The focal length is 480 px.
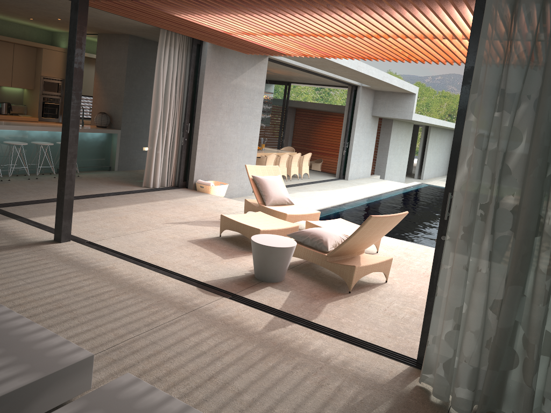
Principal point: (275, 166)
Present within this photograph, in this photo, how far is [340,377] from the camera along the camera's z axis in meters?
3.12

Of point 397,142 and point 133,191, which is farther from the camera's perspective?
point 397,142

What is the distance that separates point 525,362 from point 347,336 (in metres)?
1.34

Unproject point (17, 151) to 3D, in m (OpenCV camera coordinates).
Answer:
(-4.42, -0.25, 8.15)

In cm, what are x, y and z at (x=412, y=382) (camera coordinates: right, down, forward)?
(92, 144, 318)

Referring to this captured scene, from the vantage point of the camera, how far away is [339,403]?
2.84m

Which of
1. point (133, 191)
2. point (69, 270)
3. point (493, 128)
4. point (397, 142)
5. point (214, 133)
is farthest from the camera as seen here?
point (397, 142)

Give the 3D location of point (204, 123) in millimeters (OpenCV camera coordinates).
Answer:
(-1402, -850, 9349)

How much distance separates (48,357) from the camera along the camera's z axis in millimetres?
2496

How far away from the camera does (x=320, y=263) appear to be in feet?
16.4

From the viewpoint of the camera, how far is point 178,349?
3.22m

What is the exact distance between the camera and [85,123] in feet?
39.1

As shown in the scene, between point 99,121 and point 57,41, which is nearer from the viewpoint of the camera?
point 99,121

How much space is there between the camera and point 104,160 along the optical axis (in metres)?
10.3

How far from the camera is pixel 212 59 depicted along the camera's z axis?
924 centimetres

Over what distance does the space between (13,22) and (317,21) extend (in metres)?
8.17

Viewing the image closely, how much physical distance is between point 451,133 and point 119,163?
1007 inches

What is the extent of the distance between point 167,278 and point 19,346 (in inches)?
76.7

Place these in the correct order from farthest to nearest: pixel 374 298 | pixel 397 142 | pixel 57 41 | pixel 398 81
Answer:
pixel 397 142
pixel 398 81
pixel 57 41
pixel 374 298

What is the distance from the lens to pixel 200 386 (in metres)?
2.83

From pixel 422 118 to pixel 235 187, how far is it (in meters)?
10.0

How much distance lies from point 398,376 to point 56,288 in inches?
110

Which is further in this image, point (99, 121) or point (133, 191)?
point (99, 121)
